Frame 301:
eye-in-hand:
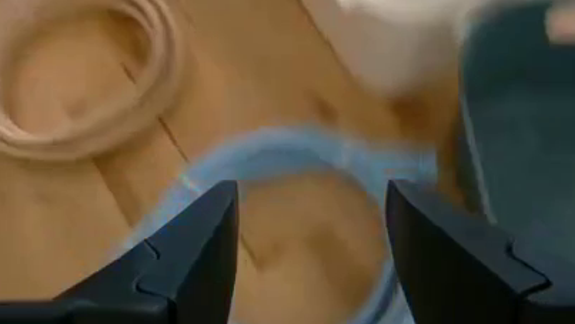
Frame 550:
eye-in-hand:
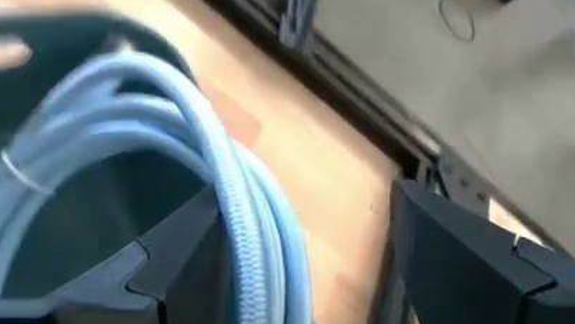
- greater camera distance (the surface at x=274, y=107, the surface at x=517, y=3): The surface at x=517, y=3.
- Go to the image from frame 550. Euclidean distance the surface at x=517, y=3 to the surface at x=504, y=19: 13.1 in.
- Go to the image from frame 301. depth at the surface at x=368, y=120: 10.5 in.
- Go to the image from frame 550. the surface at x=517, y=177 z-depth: 88.1 in.
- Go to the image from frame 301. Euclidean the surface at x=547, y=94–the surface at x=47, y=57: 12.2 in.
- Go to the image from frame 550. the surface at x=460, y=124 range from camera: 83.3 in.
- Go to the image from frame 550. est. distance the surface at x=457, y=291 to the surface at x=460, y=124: 85.7 in.
